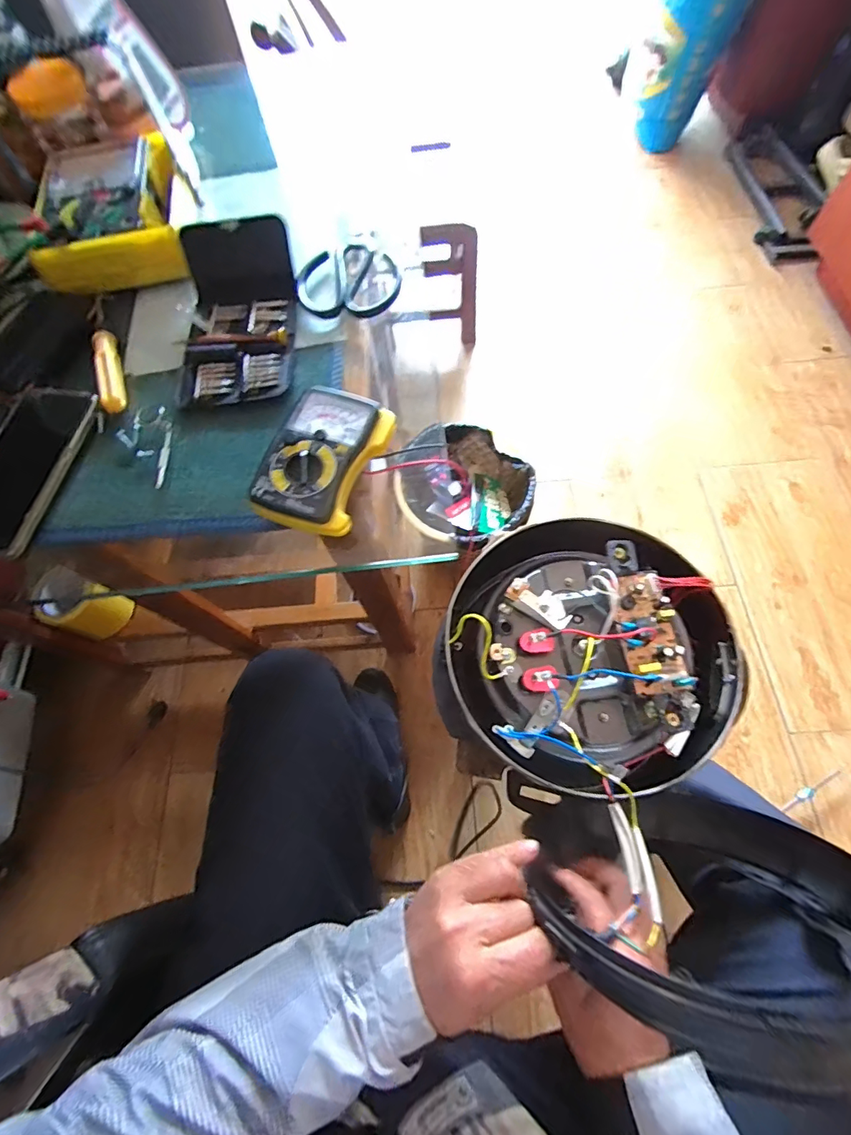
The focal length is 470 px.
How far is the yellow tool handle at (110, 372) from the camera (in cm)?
42.9
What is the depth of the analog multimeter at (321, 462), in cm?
37.3
